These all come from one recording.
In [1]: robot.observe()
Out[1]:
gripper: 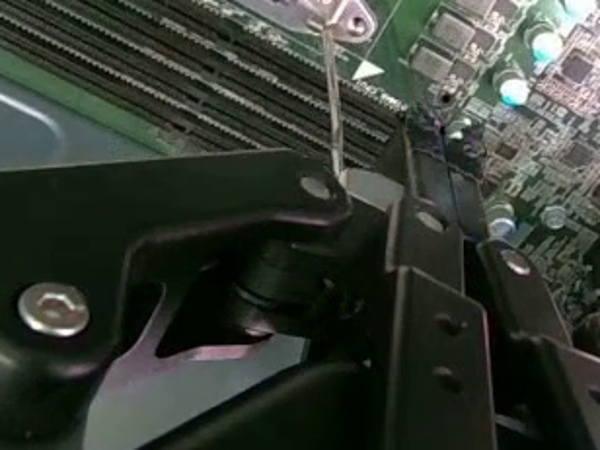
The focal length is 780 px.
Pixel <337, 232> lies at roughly 11.1 cm from the camera.
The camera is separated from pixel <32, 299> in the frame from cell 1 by 7.3 cm.
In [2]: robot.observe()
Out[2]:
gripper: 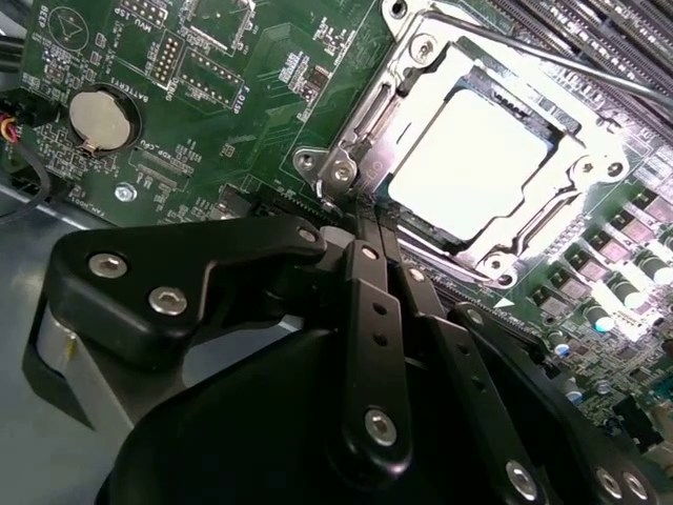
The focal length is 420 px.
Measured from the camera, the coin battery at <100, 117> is 13.7 cm away.
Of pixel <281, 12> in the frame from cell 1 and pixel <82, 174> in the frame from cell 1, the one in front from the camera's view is pixel <82, 174> in the frame from cell 1.
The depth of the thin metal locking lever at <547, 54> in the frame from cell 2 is 12.7 cm.
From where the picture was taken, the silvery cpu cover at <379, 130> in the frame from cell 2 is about 13.6 cm away.
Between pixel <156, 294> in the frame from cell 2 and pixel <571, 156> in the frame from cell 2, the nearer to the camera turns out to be pixel <156, 294> in the frame from cell 2.
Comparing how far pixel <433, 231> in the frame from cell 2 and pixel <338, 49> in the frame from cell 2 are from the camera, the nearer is pixel <338, 49> in the frame from cell 2.
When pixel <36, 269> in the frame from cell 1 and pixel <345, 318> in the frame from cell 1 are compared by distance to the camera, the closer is pixel <36, 269> in the frame from cell 1.
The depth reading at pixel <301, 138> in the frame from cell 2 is 14.5 cm.
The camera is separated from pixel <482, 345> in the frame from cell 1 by 8.9 cm.
